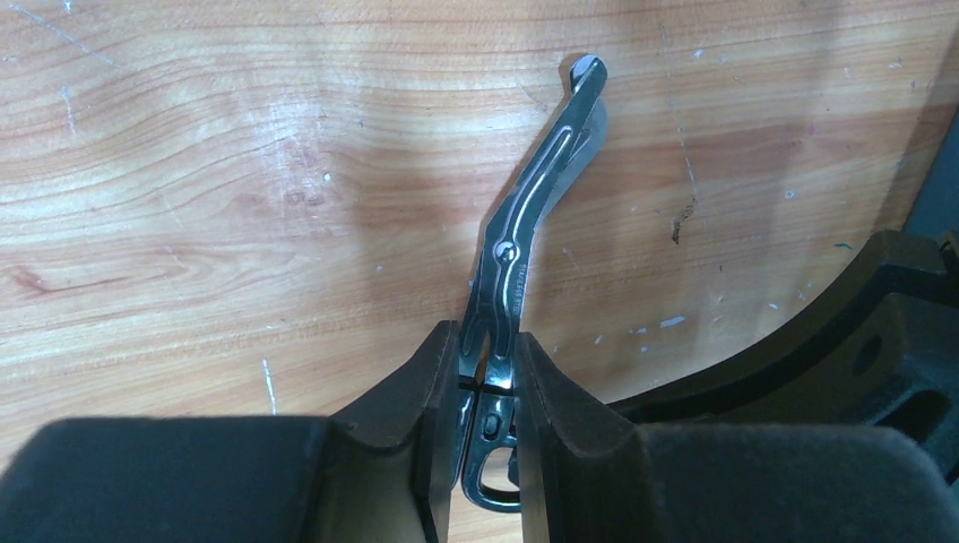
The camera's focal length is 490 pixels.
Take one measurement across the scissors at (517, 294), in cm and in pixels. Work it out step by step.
Actual size: about 14.1 cm
Edges: (470, 500), (572, 63)
Size in pixels = sqrt((572 - 470)^2 + (500 - 63)^2) = 449 px
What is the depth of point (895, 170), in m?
0.16
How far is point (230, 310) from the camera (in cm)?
13.8
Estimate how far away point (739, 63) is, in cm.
13.4
